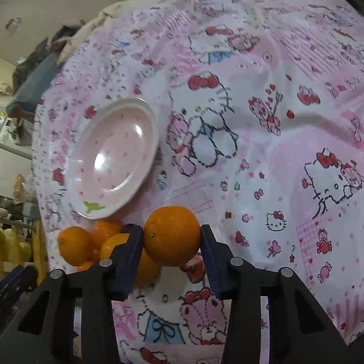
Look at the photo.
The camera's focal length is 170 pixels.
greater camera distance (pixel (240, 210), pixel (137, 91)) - Pixel (137, 91).
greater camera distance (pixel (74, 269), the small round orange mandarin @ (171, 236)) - Pixel (74, 269).
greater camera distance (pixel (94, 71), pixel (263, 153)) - Pixel (94, 71).
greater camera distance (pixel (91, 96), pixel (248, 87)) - Pixel (91, 96).
